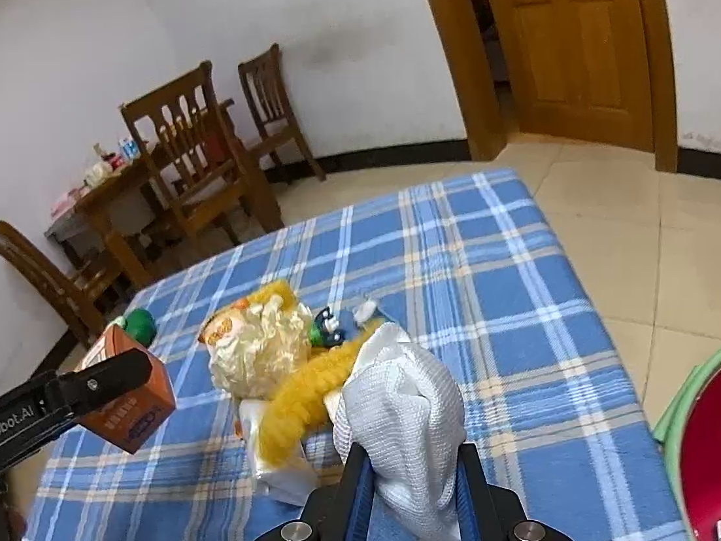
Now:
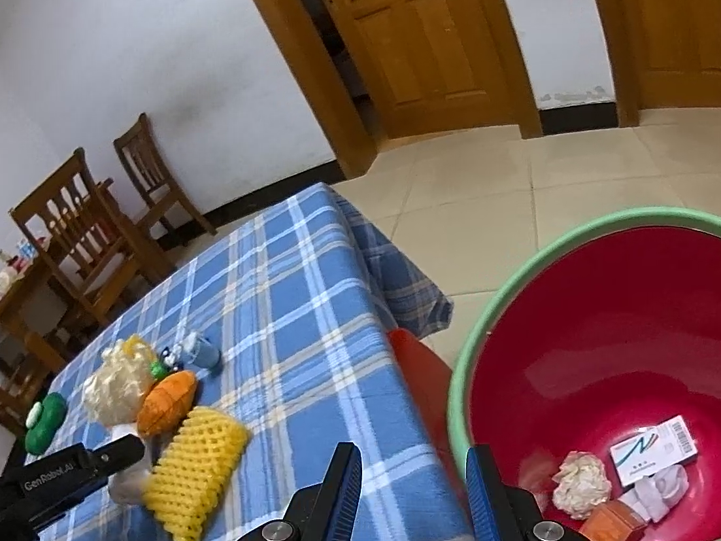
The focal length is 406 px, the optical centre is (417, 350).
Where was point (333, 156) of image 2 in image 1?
[464, 135]
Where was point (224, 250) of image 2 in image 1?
[392, 209]
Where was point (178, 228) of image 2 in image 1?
[287, 165]
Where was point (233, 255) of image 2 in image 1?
[407, 219]
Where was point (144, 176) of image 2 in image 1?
[263, 106]
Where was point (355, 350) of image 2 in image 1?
[605, 392]
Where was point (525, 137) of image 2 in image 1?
[658, 169]
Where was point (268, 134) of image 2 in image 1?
[403, 96]
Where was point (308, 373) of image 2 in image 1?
[544, 402]
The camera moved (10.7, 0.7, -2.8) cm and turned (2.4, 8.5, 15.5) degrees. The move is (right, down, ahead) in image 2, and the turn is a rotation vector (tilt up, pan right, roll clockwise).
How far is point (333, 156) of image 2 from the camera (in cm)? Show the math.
In image 1: (464, 135)
Lens distortion: too large to triangulate
Depth ≈ 181.5 cm
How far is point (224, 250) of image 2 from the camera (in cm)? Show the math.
In image 1: (392, 209)
Lens distortion: too large to triangulate
Depth ≈ 43.3 cm
